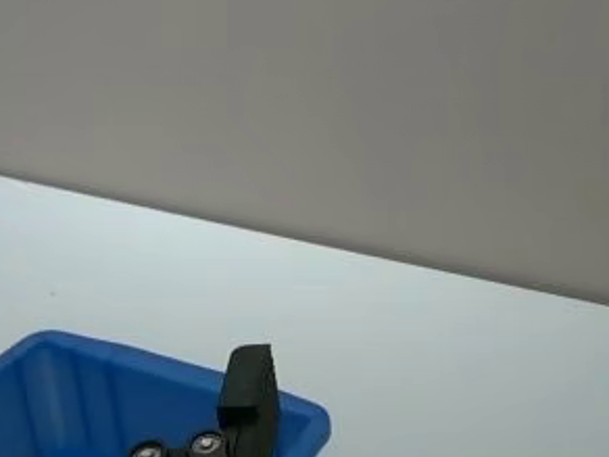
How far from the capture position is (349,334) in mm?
578

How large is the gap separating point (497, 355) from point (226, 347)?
181mm

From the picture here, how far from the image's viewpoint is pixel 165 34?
2.222ft

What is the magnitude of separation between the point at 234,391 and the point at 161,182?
1.989ft

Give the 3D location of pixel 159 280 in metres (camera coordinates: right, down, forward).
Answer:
(-0.107, 0.038, 0.650)

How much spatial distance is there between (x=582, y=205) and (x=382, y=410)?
20.4 cm

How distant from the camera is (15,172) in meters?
0.830

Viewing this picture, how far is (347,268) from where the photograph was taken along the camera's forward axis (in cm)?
65.2

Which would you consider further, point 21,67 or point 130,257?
point 21,67

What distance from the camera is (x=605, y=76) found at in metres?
0.518

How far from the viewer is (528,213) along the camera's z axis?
59.3 centimetres

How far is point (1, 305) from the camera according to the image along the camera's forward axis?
62.8 cm

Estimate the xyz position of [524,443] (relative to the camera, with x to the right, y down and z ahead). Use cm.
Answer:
(12.8, 12.5, 47.6)

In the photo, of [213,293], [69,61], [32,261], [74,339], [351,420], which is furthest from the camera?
[69,61]

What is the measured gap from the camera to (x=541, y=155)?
56.7cm

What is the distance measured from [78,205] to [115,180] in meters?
0.039

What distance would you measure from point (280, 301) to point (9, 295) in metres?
0.198

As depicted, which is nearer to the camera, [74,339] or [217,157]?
[74,339]

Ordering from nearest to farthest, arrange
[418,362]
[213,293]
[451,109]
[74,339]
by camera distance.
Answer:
[74,339], [418,362], [451,109], [213,293]

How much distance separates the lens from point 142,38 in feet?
2.267

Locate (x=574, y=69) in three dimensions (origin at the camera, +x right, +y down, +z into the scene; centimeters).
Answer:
(18.1, -10.6, 52.7)

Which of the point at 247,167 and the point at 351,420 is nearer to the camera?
the point at 351,420

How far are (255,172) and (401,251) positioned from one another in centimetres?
14.0
